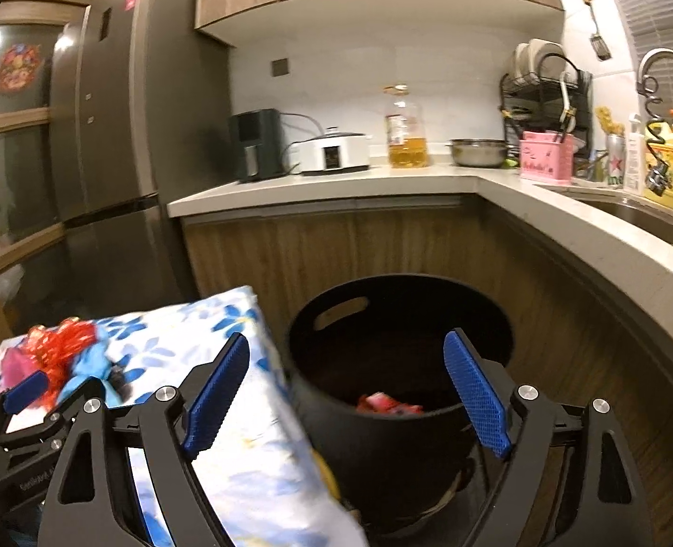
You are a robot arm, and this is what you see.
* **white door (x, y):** White door not visible.
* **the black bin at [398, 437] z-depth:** 0.175 m.
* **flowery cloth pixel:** [256, 470]
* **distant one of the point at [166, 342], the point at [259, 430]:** The point at [166, 342].
